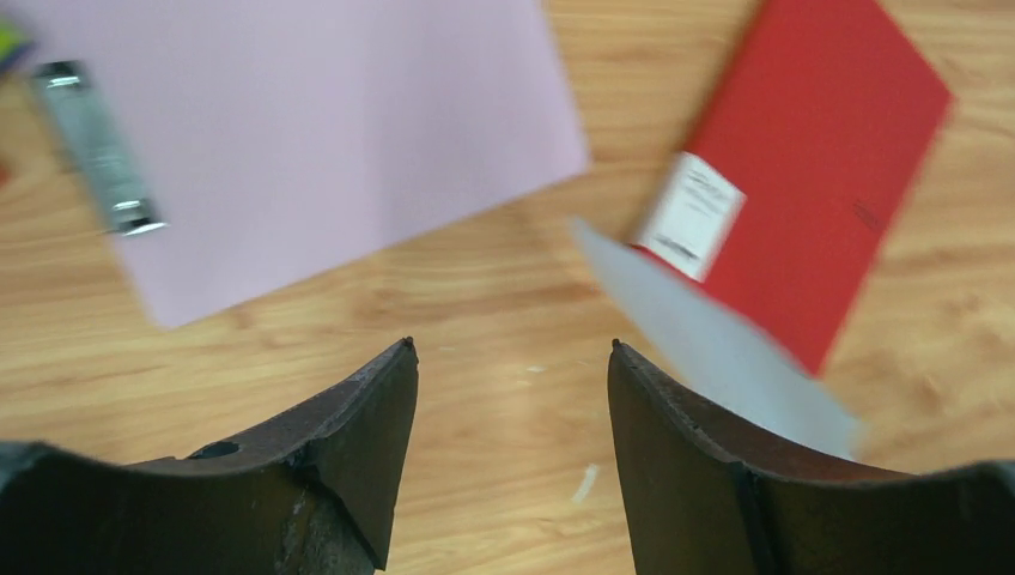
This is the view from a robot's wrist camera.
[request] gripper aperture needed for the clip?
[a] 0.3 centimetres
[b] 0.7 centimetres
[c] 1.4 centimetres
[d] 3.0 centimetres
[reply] [d] 3.0 centimetres
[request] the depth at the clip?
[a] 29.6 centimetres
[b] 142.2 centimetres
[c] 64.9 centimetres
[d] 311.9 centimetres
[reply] [a] 29.6 centimetres
